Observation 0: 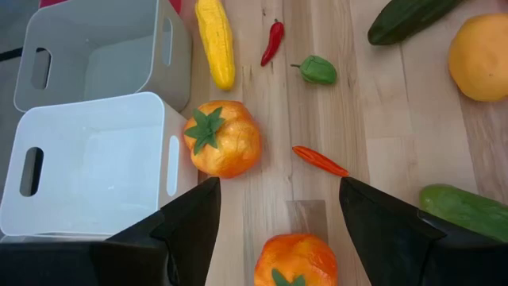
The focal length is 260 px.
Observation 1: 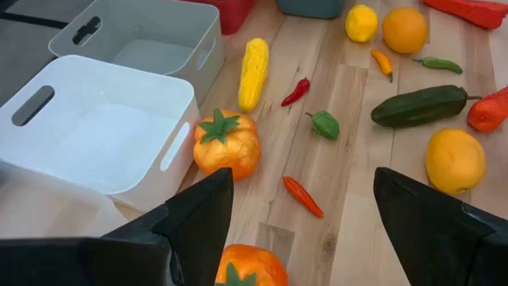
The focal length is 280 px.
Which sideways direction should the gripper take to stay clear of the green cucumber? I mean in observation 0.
left
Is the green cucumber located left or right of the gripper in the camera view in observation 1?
right
